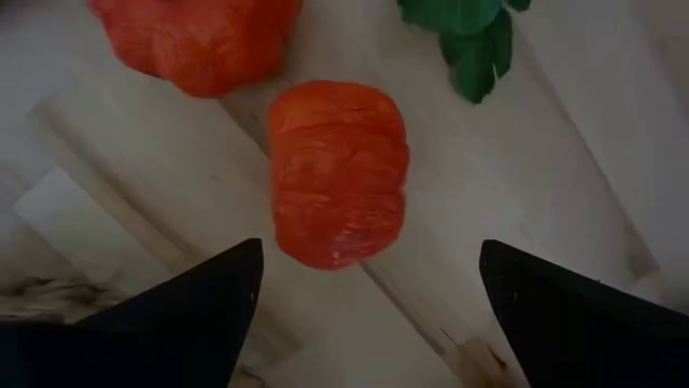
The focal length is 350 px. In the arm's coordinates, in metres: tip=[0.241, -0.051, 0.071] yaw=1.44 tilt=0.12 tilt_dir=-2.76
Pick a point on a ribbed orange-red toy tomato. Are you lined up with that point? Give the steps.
Ribbed orange-red toy tomato: pixel (336, 171)
Going straight down, the gripper lands at: (377, 236)
Error right in the image ≈ -0.014 m
Error up in the image ≈ 0.024 m
Image right, in the arm's axes = (cos(yaw), sin(yaw)) = (cos(1.44), sin(1.44)) = (0.130, 0.991)
Image up, in the arm's axes = (-sin(yaw), cos(yaw)) = (-0.991, 0.130)
Move = error right * image right + error up * image up = -0.014 * (0.130, 0.991) + 0.024 * (-0.991, 0.130) = (-0.026, -0.011) m
New position = tip + move = (0.241, -0.051) + (-0.026, -0.011) = (0.215, -0.062) m
Distance to move = sqrt((-0.026)^2 + (-0.011)^2) = 0.028 m
Lined up (within 0.02 m)? 0.028 >= 0.02, so no
